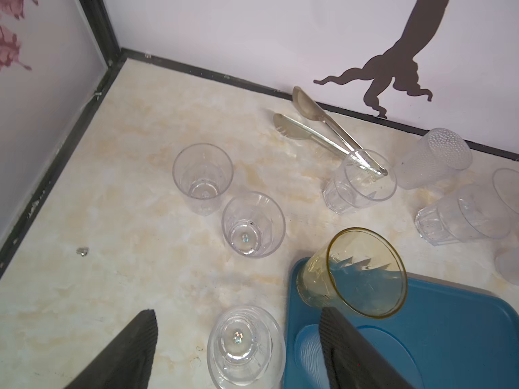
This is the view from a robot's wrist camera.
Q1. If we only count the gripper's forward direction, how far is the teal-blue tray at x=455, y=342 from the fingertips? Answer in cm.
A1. 14.6 cm

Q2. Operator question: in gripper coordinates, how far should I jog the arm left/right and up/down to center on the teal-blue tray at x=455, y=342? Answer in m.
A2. 0.326 m right, 0.248 m down

